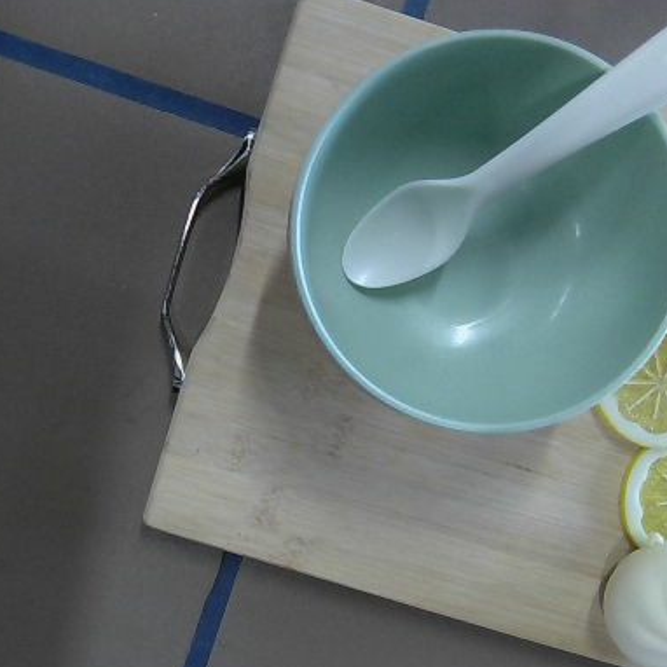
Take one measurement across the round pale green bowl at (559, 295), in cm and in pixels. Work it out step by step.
Actual span ≈ 13.5 cm
Edge pixels: (355, 93), (629, 375)
Span in the image = √((629 − 355)² + (375 − 93)²) = 393 px
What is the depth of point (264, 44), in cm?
34.5
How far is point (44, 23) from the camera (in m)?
0.343
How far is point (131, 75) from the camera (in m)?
0.345
